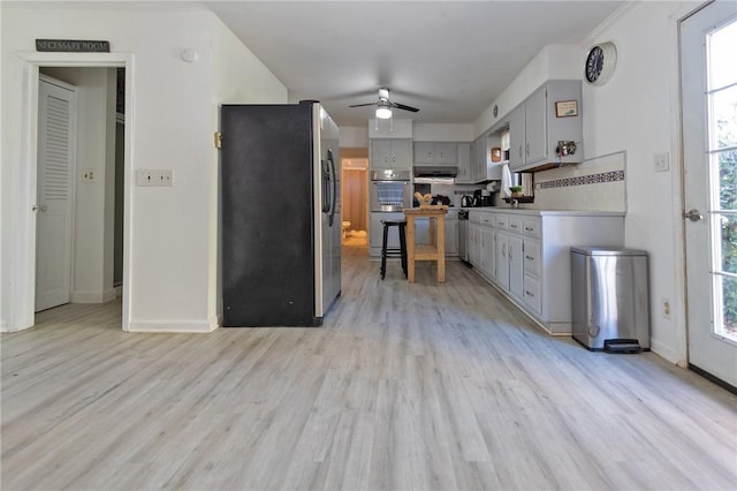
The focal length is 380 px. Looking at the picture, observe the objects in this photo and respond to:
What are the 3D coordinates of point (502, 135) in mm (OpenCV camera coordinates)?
(2063, -1691, 5883)

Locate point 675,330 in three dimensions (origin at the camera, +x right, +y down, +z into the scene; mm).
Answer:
(1814, 500, 2262)

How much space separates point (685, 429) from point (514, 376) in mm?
721

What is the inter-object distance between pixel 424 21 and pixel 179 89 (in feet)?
6.62

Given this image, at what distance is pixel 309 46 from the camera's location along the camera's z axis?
12.0 ft

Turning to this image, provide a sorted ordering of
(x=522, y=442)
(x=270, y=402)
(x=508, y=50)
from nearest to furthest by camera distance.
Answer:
(x=522, y=442)
(x=270, y=402)
(x=508, y=50)

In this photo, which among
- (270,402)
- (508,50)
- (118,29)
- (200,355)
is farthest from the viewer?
(508,50)

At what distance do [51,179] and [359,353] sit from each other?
348 cm

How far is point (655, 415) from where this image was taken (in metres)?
1.65

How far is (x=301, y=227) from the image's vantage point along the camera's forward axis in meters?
3.00

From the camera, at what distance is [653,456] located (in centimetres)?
135

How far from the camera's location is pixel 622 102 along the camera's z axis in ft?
9.29

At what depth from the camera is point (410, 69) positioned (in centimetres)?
430

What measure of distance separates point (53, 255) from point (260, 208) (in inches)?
93.2

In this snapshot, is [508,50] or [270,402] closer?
[270,402]

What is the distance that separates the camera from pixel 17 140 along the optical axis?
115 inches

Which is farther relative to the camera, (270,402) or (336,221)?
(336,221)

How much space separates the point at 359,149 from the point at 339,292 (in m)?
4.61

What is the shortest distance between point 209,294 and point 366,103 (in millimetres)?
3897

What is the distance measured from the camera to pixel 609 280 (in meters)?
2.46

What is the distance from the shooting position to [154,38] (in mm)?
2910

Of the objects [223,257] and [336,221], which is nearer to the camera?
[223,257]

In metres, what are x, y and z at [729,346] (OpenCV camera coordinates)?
(1.78, 0.50, 1.88)
